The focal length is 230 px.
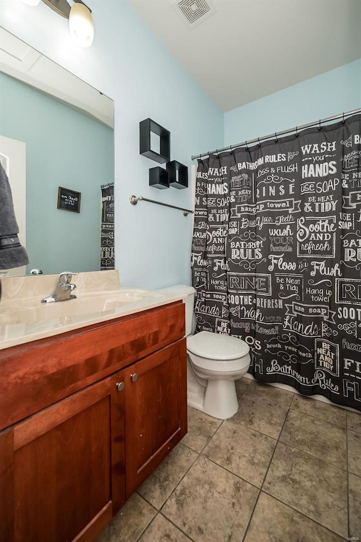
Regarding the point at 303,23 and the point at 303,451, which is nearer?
the point at 303,451

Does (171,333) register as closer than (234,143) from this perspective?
Yes

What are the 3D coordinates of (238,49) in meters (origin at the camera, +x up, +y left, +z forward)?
(1.69, -0.44, 1.76)

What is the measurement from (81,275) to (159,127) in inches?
43.7

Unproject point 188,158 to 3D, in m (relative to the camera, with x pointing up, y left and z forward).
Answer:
(0.99, -0.07, 2.04)

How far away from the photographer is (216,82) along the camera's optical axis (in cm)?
208

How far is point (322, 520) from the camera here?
3.02ft

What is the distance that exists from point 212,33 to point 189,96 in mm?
437

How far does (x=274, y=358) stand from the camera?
180 centimetres

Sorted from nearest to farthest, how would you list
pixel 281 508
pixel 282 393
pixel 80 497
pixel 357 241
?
pixel 80 497 < pixel 281 508 < pixel 357 241 < pixel 282 393

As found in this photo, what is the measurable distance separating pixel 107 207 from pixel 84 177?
7.7 inches

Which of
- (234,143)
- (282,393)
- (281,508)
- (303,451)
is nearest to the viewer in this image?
(281,508)

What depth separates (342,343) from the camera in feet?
5.06

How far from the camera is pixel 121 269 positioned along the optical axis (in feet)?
4.81

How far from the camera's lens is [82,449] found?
719 mm

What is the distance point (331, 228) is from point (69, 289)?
1659 millimetres

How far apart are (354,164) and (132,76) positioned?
5.06ft

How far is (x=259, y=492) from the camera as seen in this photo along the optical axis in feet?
3.38

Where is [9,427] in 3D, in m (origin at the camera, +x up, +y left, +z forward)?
(-0.38, 0.41, 0.56)

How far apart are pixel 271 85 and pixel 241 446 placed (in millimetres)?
2833

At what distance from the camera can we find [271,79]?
204cm

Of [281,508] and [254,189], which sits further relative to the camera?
[254,189]

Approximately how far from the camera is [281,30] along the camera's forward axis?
1606mm
